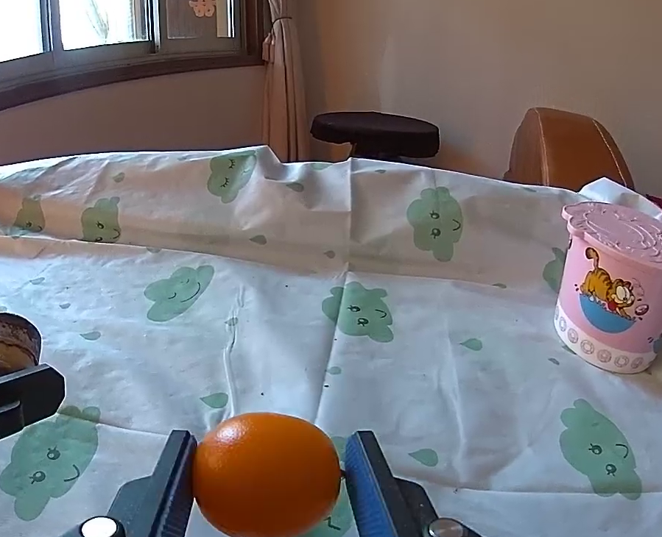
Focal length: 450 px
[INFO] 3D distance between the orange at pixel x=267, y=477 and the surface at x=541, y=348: 227 millimetres.
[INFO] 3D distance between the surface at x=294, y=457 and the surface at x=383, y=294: 216 millimetres.
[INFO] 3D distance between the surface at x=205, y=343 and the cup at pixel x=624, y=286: 249 millimetres.
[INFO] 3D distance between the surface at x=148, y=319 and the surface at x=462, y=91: 2300 millimetres.
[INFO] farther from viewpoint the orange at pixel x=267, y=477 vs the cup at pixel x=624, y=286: The cup.
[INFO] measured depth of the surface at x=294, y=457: 100 millimetres.
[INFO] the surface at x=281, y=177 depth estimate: 374 millimetres.
